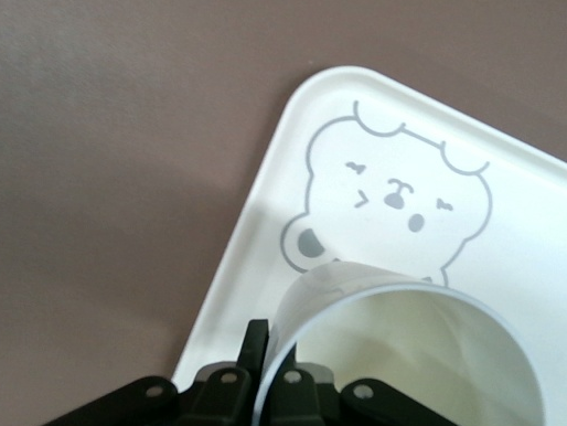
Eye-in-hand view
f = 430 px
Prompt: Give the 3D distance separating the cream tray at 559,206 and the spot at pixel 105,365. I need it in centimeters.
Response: About 25 cm apart.

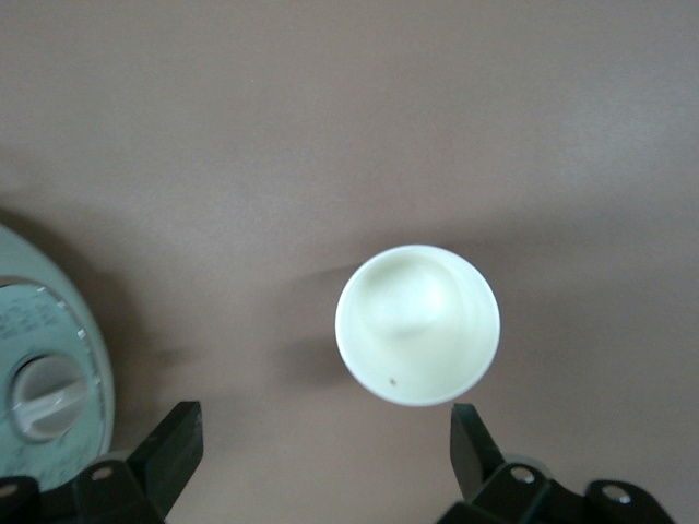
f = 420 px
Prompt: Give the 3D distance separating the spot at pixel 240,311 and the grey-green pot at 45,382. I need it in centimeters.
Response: About 11 cm apart.

